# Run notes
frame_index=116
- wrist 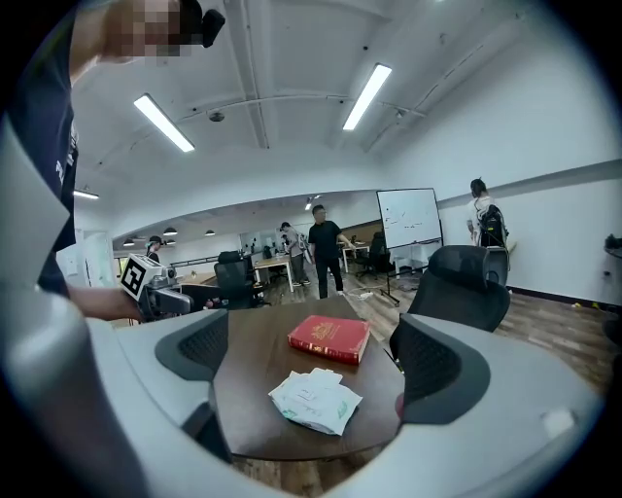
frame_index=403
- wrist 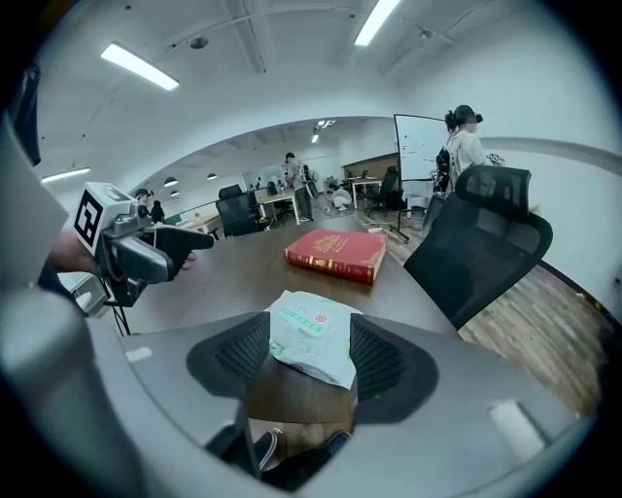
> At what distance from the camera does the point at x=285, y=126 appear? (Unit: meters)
2.55 meters
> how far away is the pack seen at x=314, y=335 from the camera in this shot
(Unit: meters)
0.20 meters
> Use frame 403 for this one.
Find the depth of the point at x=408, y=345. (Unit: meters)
0.06 meters
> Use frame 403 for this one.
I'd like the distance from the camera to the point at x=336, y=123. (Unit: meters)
4.29 meters
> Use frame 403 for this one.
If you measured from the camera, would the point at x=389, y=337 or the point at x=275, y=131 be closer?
the point at x=389, y=337
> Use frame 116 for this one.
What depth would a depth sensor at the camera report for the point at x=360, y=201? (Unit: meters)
4.91 meters
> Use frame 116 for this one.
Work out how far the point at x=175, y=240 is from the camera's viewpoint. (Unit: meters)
4.35 meters
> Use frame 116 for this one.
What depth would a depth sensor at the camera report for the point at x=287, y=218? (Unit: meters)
5.14 meters
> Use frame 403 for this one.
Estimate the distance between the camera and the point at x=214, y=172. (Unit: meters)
4.18 meters
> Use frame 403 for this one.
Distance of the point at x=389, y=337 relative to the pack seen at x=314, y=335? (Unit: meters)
0.16 meters
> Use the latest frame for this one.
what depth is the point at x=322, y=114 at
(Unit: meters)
2.31 meters
